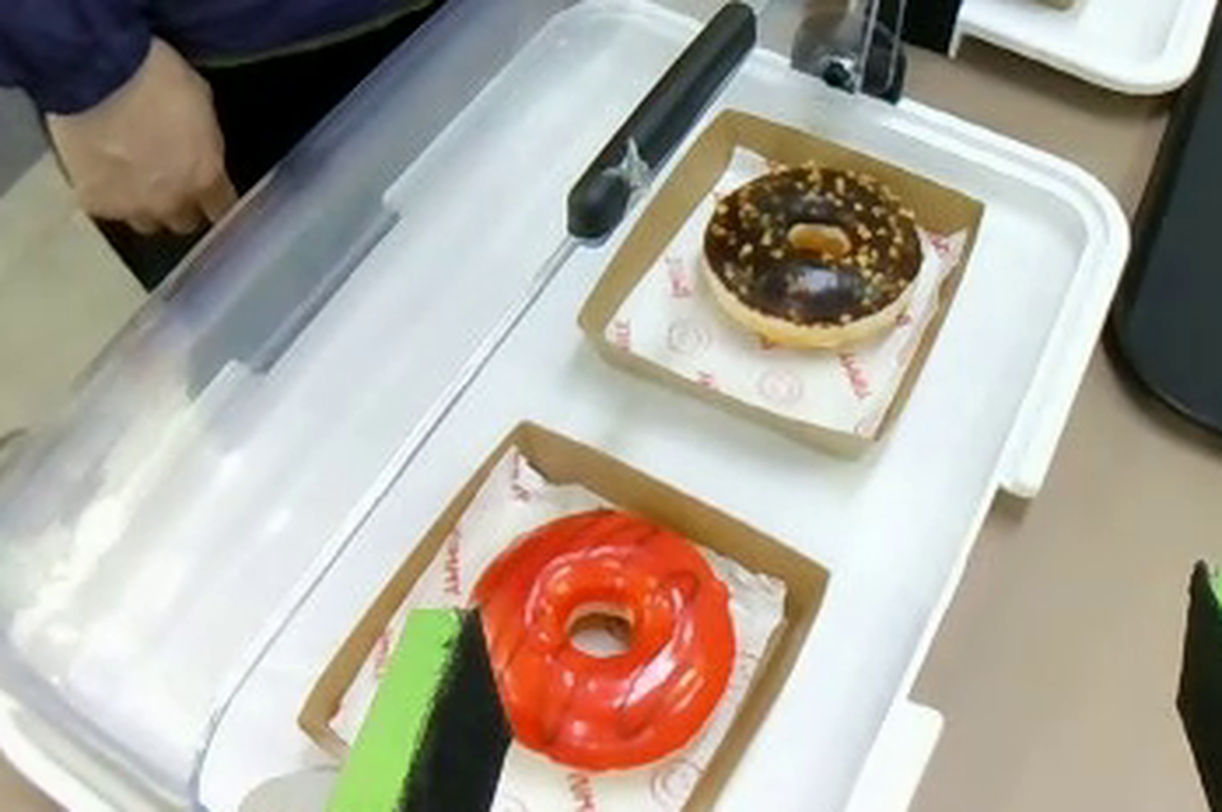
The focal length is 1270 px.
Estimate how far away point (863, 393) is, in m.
0.514
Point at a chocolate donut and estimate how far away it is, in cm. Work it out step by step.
Position in the image: (807, 250)
Edge pixels: (705, 257), (922, 257)
Span in pixels = 922 - 705 = 217 px
Actual span ~ 9.3 cm
Distance = focal length * actual span / span in pixels = 1270 * 9.3 / 217 = 54.4 cm
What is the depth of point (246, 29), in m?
0.636
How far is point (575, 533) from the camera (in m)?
0.429
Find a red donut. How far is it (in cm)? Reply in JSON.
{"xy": [628, 708], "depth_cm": 38.7}
